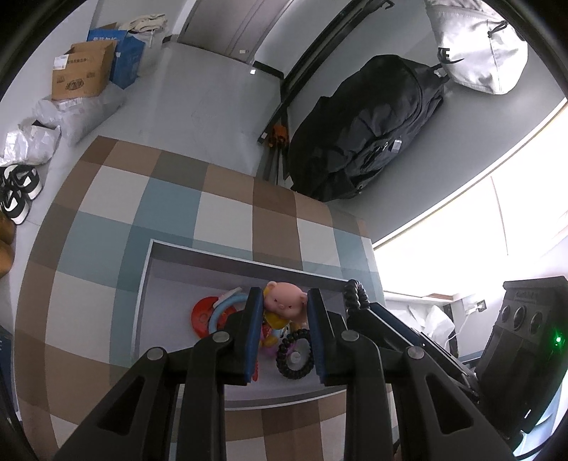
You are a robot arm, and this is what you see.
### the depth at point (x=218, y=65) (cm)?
138.2 cm

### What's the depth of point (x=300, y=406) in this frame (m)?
0.168 m

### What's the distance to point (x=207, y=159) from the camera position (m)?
0.833 m

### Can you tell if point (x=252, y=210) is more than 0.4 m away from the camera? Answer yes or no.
no

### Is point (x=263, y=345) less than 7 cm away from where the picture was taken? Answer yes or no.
no

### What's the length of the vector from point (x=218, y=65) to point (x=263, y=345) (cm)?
210.7 cm

